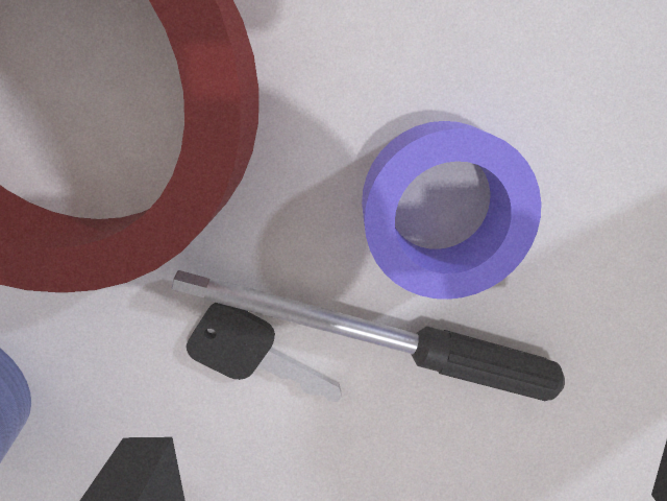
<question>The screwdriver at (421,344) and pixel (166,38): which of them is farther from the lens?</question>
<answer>the screwdriver at (421,344)</answer>
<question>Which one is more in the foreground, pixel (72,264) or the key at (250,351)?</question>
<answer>pixel (72,264)</answer>
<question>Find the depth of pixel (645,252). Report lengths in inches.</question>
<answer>5.5in</answer>
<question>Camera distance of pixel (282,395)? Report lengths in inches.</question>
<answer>6.5in</answer>
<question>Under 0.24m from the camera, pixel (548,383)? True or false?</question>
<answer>true</answer>
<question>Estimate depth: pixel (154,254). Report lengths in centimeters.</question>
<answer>11.9cm</answer>
